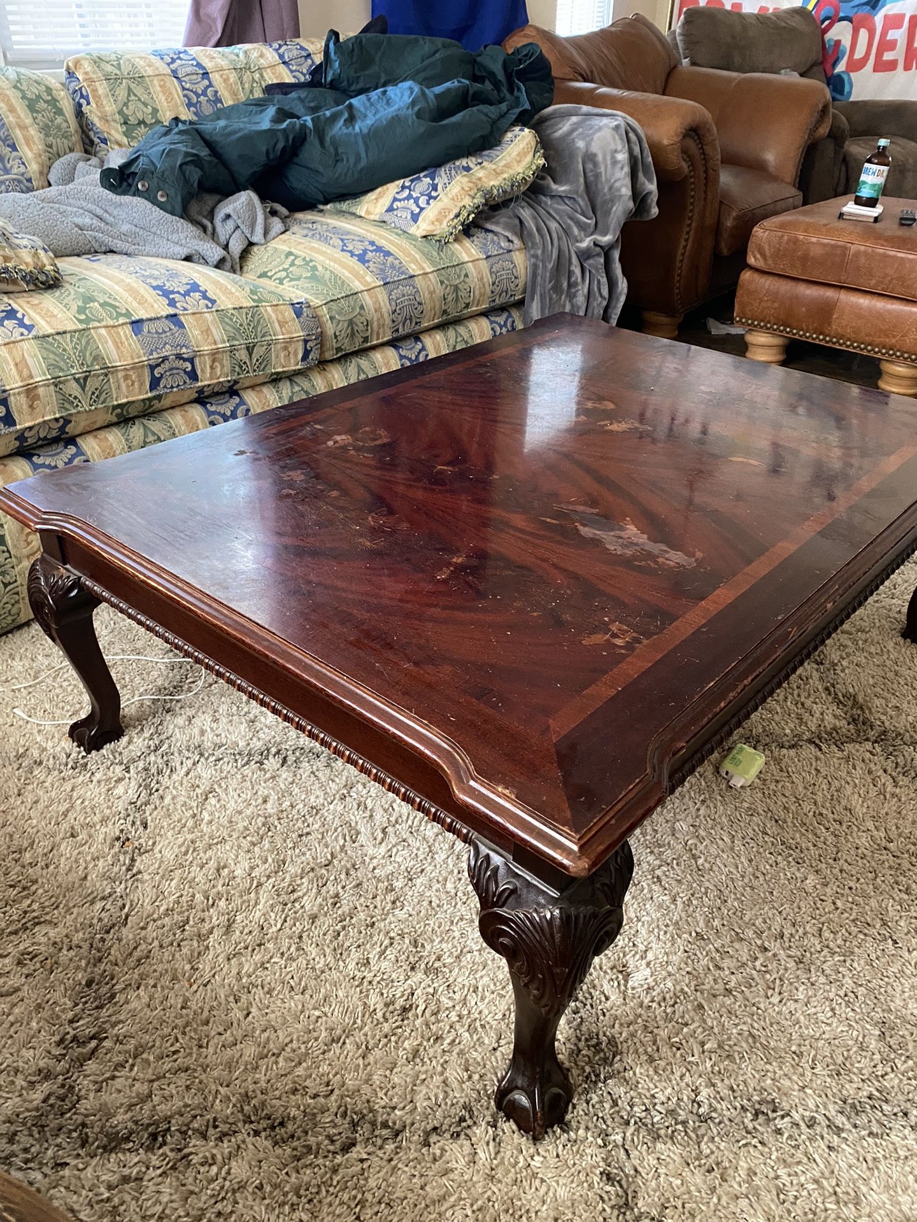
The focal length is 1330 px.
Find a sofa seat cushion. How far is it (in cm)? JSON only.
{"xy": [384, 277], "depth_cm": 281.5}
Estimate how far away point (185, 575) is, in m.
1.805
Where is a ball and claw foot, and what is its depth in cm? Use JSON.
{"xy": [544, 965], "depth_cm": 163.5}
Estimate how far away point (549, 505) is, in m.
1.952
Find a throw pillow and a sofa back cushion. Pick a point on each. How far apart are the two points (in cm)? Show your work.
Throw pillow: pixel (454, 189), depth ≈ 297.8 cm
Sofa back cushion: pixel (175, 86), depth ≈ 314.9 cm
Difference across the image ≈ 72.5 cm
Depth difference = 314.9 − 297.8 = 17.1 cm
Straight-line distance = √(difference across the image² + depth difference²) = √(72.5² + 17.1²) = 74.5 cm
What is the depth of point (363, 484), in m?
1.983
